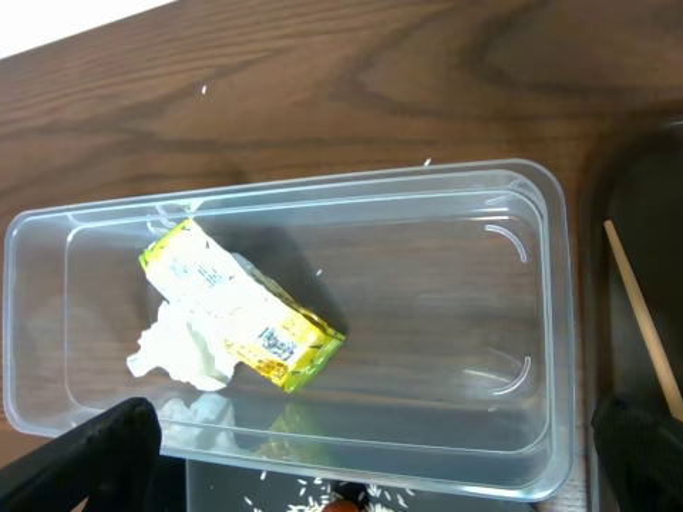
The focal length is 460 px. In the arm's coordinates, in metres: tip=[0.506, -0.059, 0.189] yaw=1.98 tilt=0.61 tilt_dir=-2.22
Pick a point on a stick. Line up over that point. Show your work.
Stick: pixel (641, 312)
Spot straight below the gripper: (480, 335)
Gap right in the picture: about 0.086 m
Gap up in the picture: about 0.016 m
Picture right, in the arm's axes = (cos(yaw), sin(yaw)) = (cos(1.98), sin(1.98)) = (-0.398, 0.917)
Picture up, in the arm's axes = (-sin(yaw), cos(yaw)) = (-0.917, -0.398)
Move = gap right * picture right + gap up * picture up = 0.086 * (-0.398, 0.917) + 0.016 * (-0.917, -0.398) = (-0.049, 0.072) m
Goal = tip + move = (0.506, -0.059) + (-0.049, 0.072) = (0.457, 0.013) m
Distance to move = sqrt((-0.049)^2 + 0.072^2) = 0.087 m
Lined up already (within 0.02 m)? 0.087 >= 0.02, so no
